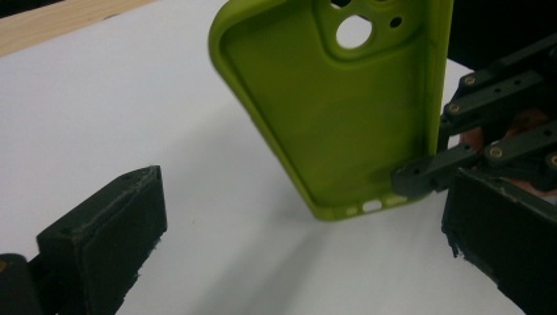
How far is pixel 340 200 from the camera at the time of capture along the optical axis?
18.3 centimetres

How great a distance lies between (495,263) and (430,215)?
0.619ft

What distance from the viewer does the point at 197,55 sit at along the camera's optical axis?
307 mm

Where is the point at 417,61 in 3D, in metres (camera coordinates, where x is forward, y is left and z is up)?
(0.111, -0.054, 0.038)

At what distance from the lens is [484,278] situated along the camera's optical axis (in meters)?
0.218

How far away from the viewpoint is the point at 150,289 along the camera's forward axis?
171 mm

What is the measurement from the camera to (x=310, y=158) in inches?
5.86

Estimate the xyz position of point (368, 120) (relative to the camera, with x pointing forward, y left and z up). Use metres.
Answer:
(0.132, -0.042, 0.017)

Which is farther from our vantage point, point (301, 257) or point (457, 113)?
point (301, 257)

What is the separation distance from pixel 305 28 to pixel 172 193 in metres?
0.159

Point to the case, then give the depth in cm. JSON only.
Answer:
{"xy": [342, 112], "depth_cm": 12.8}

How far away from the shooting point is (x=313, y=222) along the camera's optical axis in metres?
0.218

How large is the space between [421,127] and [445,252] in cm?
13.8

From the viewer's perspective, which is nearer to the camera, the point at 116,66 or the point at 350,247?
the point at 350,247

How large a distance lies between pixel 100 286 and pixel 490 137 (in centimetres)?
20.9

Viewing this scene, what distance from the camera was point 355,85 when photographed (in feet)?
0.386

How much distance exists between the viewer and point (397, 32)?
10.2cm

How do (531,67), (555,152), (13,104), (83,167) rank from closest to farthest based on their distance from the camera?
(555,152)
(531,67)
(83,167)
(13,104)
